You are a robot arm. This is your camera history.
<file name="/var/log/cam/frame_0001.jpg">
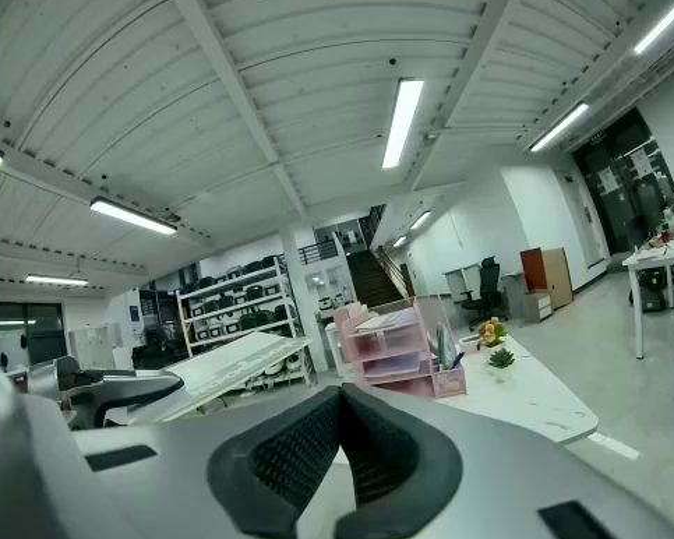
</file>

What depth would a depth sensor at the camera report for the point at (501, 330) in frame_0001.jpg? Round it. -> 0.6 metres
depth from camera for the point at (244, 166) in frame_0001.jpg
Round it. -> 2.3 metres
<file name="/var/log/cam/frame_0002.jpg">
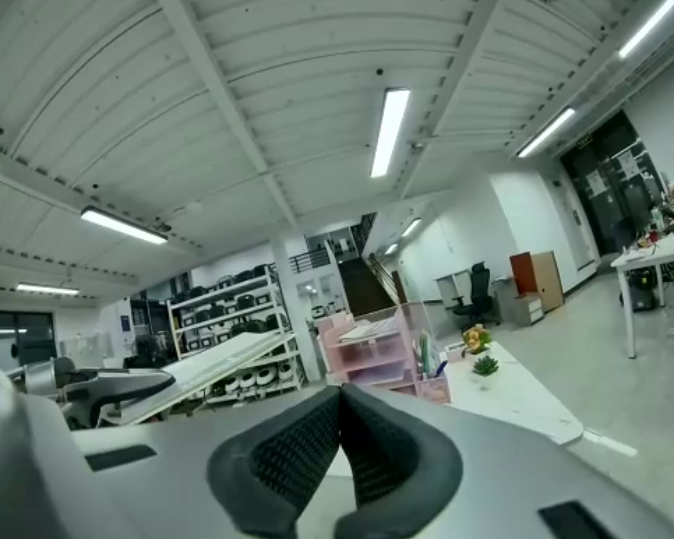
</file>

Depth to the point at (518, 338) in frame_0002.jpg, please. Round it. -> 2.1 metres
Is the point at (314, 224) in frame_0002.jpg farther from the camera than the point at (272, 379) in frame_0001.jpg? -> Yes
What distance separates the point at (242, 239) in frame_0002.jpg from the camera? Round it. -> 3.7 metres
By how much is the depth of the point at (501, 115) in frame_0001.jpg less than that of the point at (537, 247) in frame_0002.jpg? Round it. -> 0.5 metres
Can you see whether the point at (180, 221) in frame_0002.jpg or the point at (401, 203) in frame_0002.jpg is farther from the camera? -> The point at (401, 203) in frame_0002.jpg
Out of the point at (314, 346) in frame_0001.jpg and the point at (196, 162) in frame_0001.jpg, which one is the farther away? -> The point at (314, 346) in frame_0001.jpg
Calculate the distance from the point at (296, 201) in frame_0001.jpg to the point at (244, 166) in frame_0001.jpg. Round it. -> 1.0 metres
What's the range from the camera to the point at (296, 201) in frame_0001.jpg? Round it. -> 3.1 metres
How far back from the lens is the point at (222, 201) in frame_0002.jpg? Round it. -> 2.7 metres
